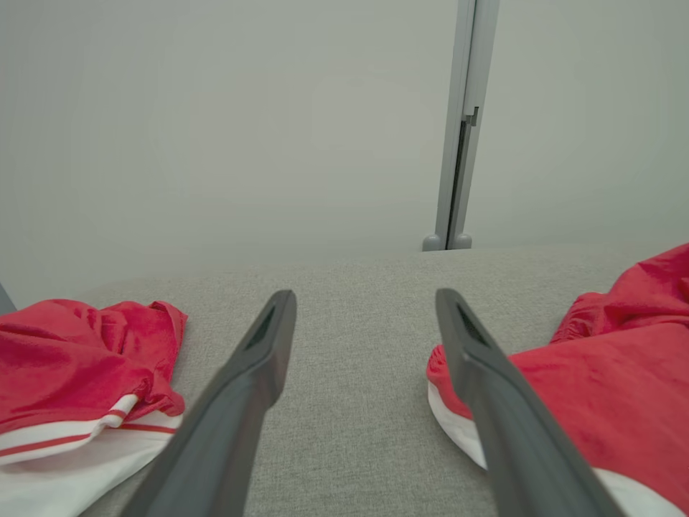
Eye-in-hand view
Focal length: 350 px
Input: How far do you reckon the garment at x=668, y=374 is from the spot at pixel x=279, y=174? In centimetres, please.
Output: Around 64.9 cm.
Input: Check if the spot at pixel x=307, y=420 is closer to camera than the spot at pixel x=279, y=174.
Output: Yes.
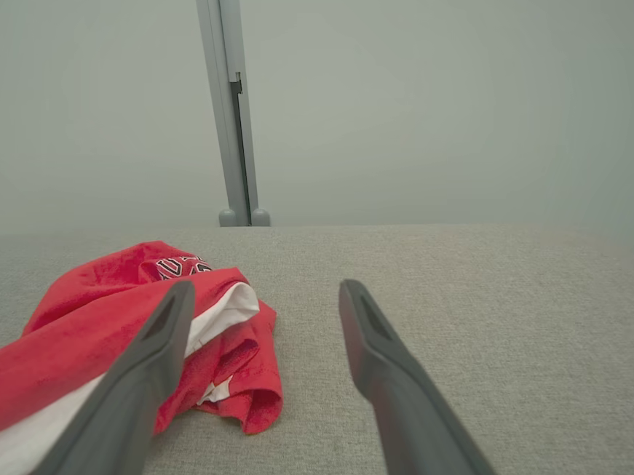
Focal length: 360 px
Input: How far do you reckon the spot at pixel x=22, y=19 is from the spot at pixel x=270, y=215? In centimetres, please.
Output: Around 57.1 cm.
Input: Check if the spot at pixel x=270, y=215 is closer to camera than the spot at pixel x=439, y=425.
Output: No.
